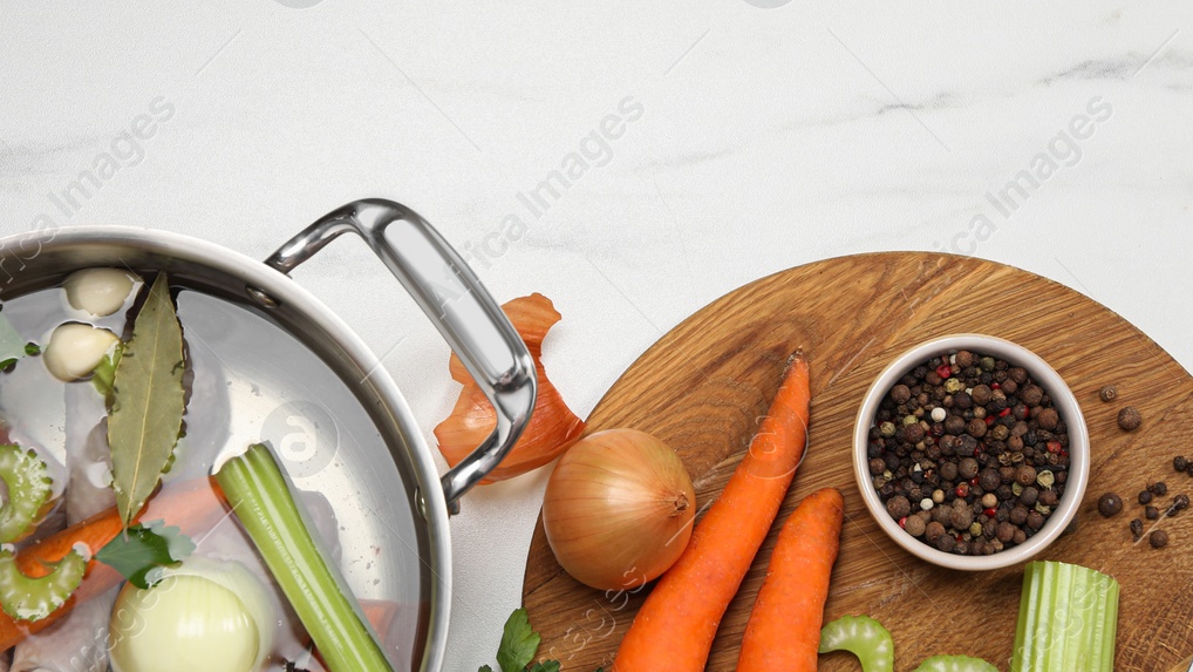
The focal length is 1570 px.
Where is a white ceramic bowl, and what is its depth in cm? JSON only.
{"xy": [1059, 406], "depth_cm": 59.7}
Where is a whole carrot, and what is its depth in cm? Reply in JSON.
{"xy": [709, 568], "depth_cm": 60.5}
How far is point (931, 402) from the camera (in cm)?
60.9
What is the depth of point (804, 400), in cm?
62.1
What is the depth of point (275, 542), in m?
0.599
